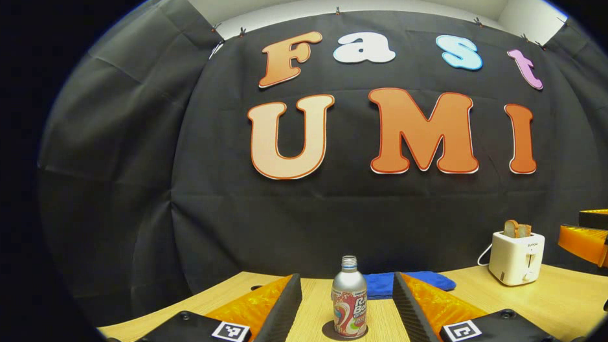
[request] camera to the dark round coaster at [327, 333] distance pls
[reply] I'd say 11.3 in.
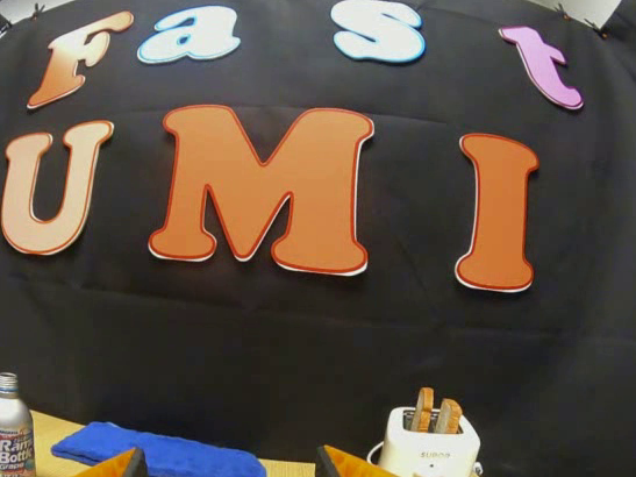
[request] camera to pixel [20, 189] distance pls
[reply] I'd say 23.7 in.
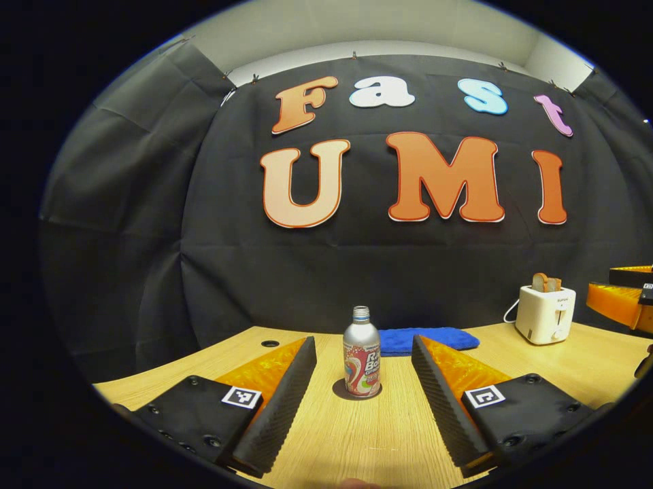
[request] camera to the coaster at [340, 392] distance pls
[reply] I'd say 12.4 in.
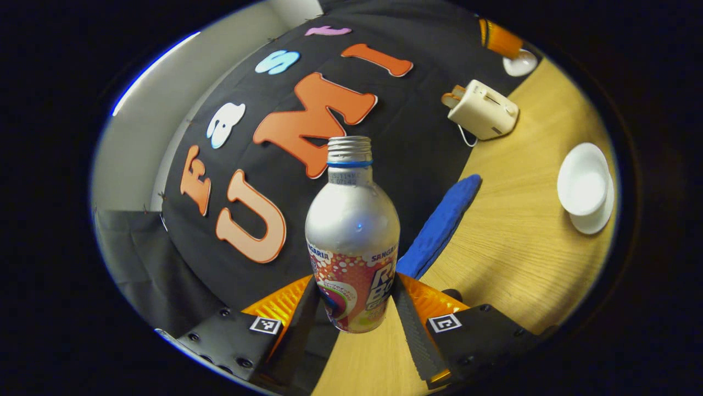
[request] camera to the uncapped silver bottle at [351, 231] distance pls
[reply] I'd say 3.3 in.
